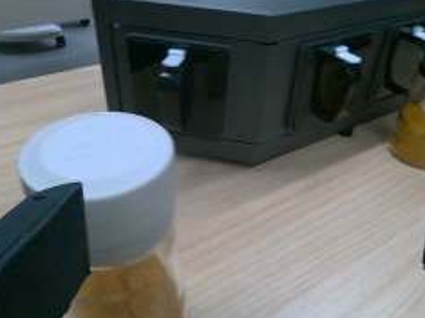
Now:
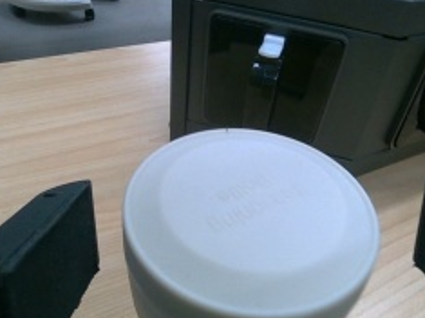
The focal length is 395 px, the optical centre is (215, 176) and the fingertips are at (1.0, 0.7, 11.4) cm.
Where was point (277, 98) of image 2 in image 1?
[191, 100]
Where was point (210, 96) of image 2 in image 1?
[137, 103]
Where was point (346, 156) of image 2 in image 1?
[252, 141]
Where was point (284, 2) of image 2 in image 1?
[179, 23]
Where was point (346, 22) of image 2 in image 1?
[227, 35]
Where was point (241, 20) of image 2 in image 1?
[149, 40]
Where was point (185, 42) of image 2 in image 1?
[111, 61]
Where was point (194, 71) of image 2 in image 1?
[122, 83]
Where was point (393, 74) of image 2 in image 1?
[273, 72]
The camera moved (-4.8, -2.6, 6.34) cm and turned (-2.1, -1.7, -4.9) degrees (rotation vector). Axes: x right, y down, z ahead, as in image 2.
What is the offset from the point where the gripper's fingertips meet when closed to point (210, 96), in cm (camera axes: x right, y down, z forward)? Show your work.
Match in image 1: (137, 103)
Lens distortion: small
With the camera's turn undone = (137, 103) rotated by (2.1, 1.7, 4.9) degrees = (156, 82)
Disparity in x = 156 − 210 = -54 px
Pixels from centre = 156 − 215 = -59 px
Depth = (focal length × move right − pixels from centre × move ahead) ÷ disparity = (395 × (-4.8) − (-59) × 6.34) ÷ (-54) = (-1896 − (-374.06)) ÷ (-54) = -1521.94 ÷ (-54) = 28.2 cm
Right of the camera = (x − centre x) × depth ÷ focal length = (210 − 215) × 28.2 ÷ 395 = -0.4 cm
Down from the camera = (y − centre y) × depth ÷ focal length = (96 − 176) × 28.2 ÷ 395 = -5.7 cm
Offset = (right, down, depth) − fingertips = (-0.4, -5.7, 28.2) − (1.0, 0.7, 11.4) = (-1.4, -6.4, 16.8) cm
Between the fingers? no
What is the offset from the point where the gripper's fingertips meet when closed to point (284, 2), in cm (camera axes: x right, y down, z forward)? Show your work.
Match in image 1: (179, 23)
Lens distortion: small
With the camera's turn undone = (179, 23) rotated by (2.1, 1.7, 4.9) degrees = (204, 4)
Disparity in x = 204 − 284 = -80 px
Pixels from centre = 204 − 215 = -11 px
Depth = (focal length × move right − pixels from centre × move ahead) ÷ disparity = (395 × (-4.8) − (-11) × 6.34) ÷ (-80) = (-1896 − (-69.74)) ÷ (-80) = -1826.26 ÷ (-80) = 22.8 cm
Right of the camera = (x − centre x) × depth ÷ focal length = (284 − 215) × 22.8 ÷ 395 = 4.0 cm
Down from the camera = (y − centre y) × depth ÷ focal length = (2 − 176) × 22.8 ÷ 395 = -10.0 cm
Offset = (right, down, depth) − fingertips = (4.0, -10.0, 22.8) − (1.0, 0.7, 11.4) = (3.0, -10.7, 11.4) cm
Between the fingers? no
